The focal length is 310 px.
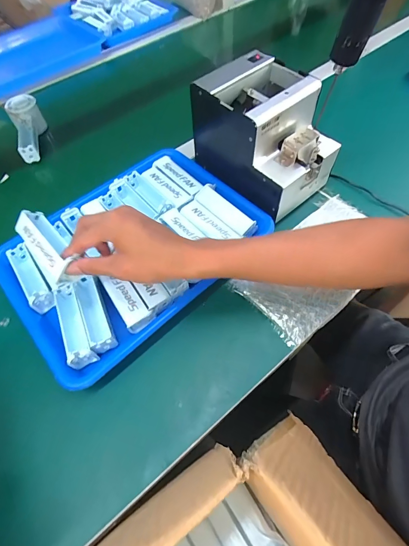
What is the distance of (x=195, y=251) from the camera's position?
31.5cm

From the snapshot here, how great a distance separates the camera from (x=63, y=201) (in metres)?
0.62

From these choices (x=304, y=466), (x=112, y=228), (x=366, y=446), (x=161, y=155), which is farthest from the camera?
(x=161, y=155)

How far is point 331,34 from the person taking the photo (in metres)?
0.84

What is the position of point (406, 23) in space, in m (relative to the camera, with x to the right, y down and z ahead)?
(0.498, -0.615, 0.737)

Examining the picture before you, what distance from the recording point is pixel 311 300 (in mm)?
392

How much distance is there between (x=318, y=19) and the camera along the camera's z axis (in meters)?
0.84

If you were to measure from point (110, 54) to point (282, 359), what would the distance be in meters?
0.86

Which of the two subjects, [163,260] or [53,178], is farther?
[53,178]

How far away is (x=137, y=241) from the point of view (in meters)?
0.31

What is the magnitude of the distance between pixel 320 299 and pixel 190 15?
91.8 cm

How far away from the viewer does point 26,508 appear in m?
0.31

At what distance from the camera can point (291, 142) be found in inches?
15.84

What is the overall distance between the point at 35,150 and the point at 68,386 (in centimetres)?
43.3

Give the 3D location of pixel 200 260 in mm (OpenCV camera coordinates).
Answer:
(-4, -13, 317)

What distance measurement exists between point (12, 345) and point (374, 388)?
1.696 ft

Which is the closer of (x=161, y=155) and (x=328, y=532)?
(x=328, y=532)

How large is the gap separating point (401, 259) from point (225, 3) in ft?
3.19

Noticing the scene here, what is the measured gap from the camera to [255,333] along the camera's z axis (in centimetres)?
38.5

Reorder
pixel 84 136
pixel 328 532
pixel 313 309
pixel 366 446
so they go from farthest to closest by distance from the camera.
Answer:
pixel 84 136
pixel 366 446
pixel 313 309
pixel 328 532

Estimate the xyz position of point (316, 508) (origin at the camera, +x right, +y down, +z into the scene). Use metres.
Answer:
(0.078, 0.164, 0.222)

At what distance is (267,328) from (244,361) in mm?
49

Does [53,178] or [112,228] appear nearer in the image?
[112,228]
